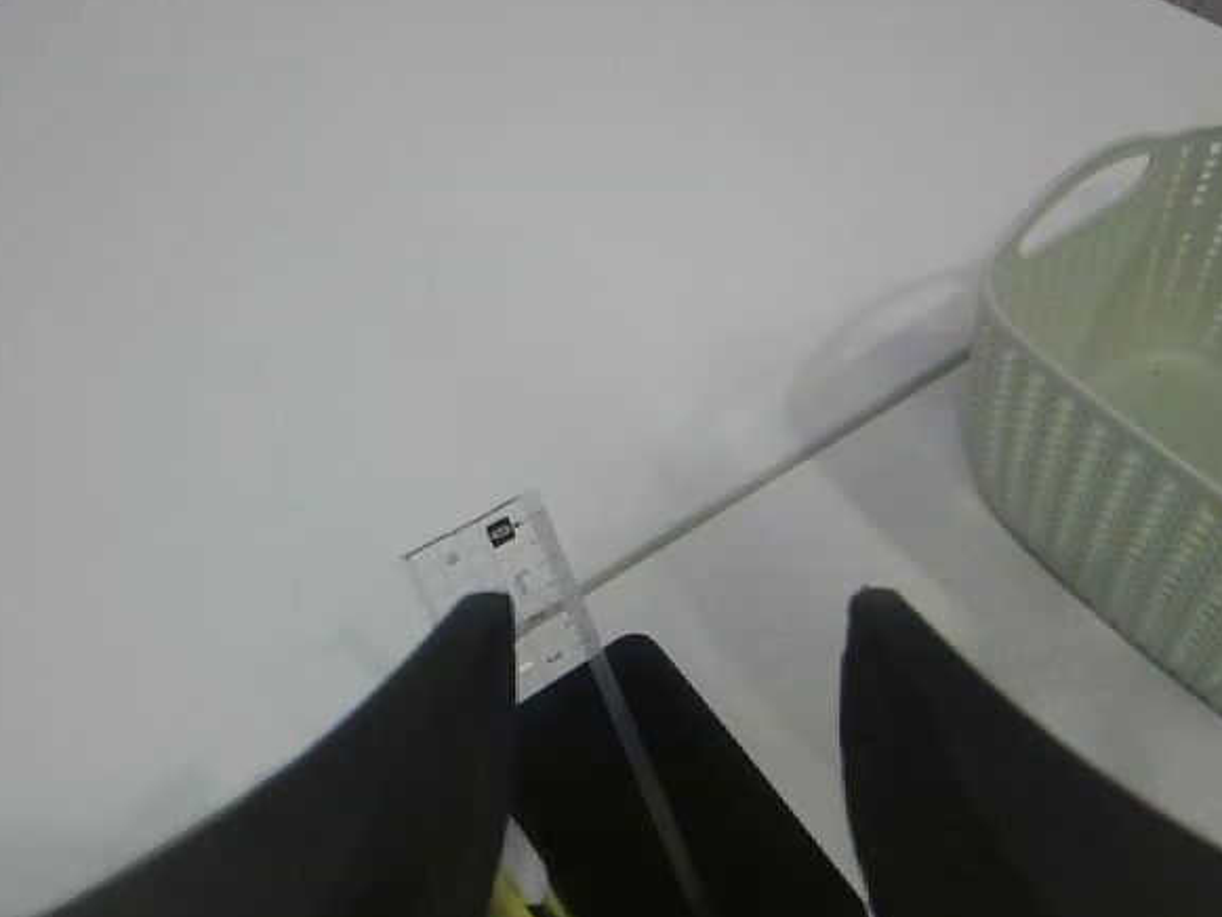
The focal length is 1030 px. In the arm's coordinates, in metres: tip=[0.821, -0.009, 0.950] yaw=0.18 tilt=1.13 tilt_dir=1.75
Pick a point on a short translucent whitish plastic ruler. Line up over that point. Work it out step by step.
Short translucent whitish plastic ruler: at (505, 552)
Going straight down, the gripper lands at: (672, 914)
Error right in the image ≈ -0.032 m
Error up in the image ≈ 0.057 m
Image right, in the arm's axes = (cos(yaw), sin(yaw)) = (cos(0.18), sin(0.18)) = (0.984, 0.179)
Image up, in the arm's axes = (-sin(yaw), cos(yaw)) = (-0.179, 0.984)
Move = error right · image right + error up · image up = -0.032 · (0.984, 0.179) + 0.057 · (-0.179, 0.984) = (-0.042, 0.050) m
Goal = tip + move = (0.821, -0.009) + (-0.042, 0.050) = (0.779, 0.041) m
Length of the move = √((-0.042)² + 0.050²) = 0.065 m
Lined up before the move (within 0.02 m)? 0.065 ≥ 0.02, so no
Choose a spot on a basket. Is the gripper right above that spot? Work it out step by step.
Basket: at (1147, 406)
Going straight down, the gripper lands at: (672, 914)
Error right in the image ≈ 0.181 m
Error up in the image ≈ 0.206 m
Image right, in the arm's axes = (cos(yaw), sin(yaw)) = (cos(0.18), sin(0.18)) = (0.984, 0.179)
Image up, in the arm's axes = (-sin(yaw), cos(yaw)) = (-0.179, 0.984)
Move = error right · image right + error up · image up = 0.181 · (0.984, 0.179) + 0.206 · (-0.179, 0.984) = (0.141, 0.235) m
Goal = tip + move = (0.821, -0.009) + (0.141, 0.235) = (0.962, 0.226) m
Length of the move = √(0.141² + 0.235²) = 0.274 m
Lined up (within 0.02 m)? 0.274 ≥ 0.02, so no
